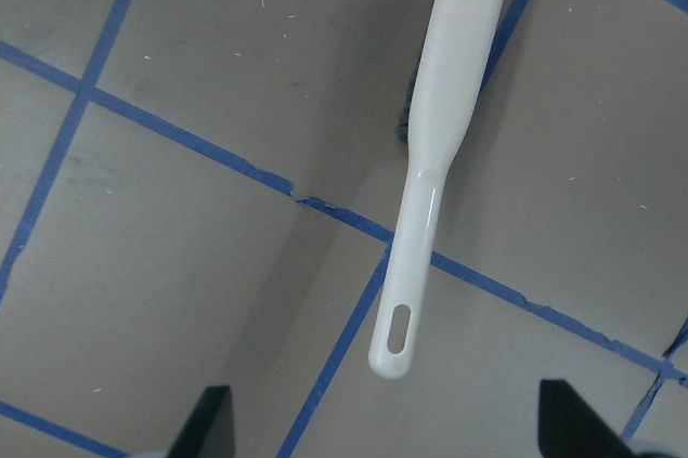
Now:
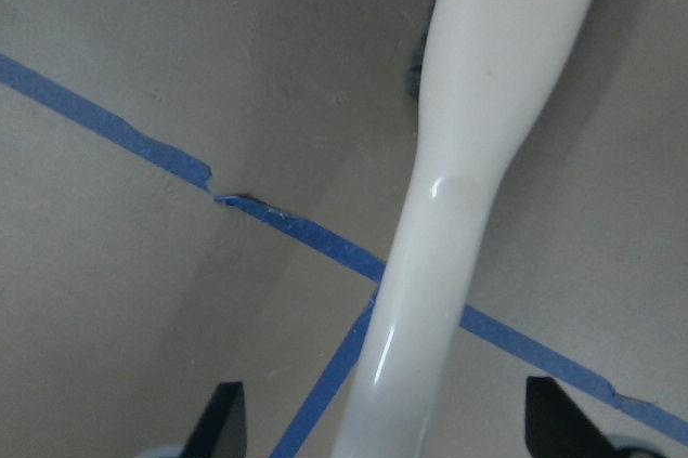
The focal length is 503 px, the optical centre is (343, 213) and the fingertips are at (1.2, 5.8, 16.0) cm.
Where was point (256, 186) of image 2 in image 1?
[318, 192]
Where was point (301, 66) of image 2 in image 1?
[342, 126]
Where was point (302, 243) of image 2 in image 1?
[345, 223]
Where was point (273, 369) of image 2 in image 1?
[329, 301]
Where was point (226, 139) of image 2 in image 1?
[302, 167]
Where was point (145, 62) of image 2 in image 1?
[259, 129]
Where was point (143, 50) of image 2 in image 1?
[258, 123]
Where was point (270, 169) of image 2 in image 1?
[326, 182]
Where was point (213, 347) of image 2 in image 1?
[294, 289]
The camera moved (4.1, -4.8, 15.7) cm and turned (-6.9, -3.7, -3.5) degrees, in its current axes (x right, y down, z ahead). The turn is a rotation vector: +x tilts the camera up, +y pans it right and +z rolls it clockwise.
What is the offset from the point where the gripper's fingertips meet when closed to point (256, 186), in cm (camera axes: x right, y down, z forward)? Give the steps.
In image 1: (318, 192)
Lens distortion: small
Corrected for the turn = (318, 192) rotated by (6.9, 3.7, 3.5) degrees = (354, 130)
Parallax in x = 354 - 256 = 98 px
Pixels from centre = 354 - 343 = 11 px
Depth = (focal length * move right - pixels from centre * move ahead) / parallax = (503 * 4.1 - 11 * 15.7) / 98 = (2062.3 - 172.7) / 98 = 1889.6 / 98 = 19.3 cm
Right of the camera = (x - centre x) * depth / focal length = (256 - 343) * 19.3 / 503 = -3.3 cm
Down from the camera = (y - centre y) * depth / focal length = (186 - 213) * 19.3 / 503 = -1.0 cm
From the fingertips = (right, down, depth) - fingertips = (-3.3, -1.0, 19.3) - (1.2, 5.8, 16.0) = (-4.5, -6.8, 3.3) cm
If I closed now, would that point be between the fingertips? no
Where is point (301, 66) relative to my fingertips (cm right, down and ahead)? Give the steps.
In image 1: (342, 126)
Lens distortion: small
Corrected for the turn = (342, 126) rotated by (6.9, 3.7, 3.5) degrees = (382, 63)
Parallax in x = 382 - 301 = 81 px
Pixels from centre = 382 - 343 = 39 px
Depth = (focal length * move right - pixels from centre * move ahead) / parallax = (503 * 4.1 - 39 * 15.7) / 81 = (2062.3 - 612.3) / 81 = 1450 / 81 = 17.9 cm
Right of the camera = (x - centre x) * depth / focal length = (301 - 343) * 17.9 / 503 = -1.5 cm
Down from the camera = (y - centre y) * depth / focal length = (66 - 213) * 17.9 / 503 = -5.2 cm
From the fingertips = (right, down, depth) - fingertips = (-1.5, -5.2, 17.9) - (1.2, 5.8, 16.0) = (-2.7, -11.0, 1.9) cm
If I closed now, would that point be between the fingertips? no
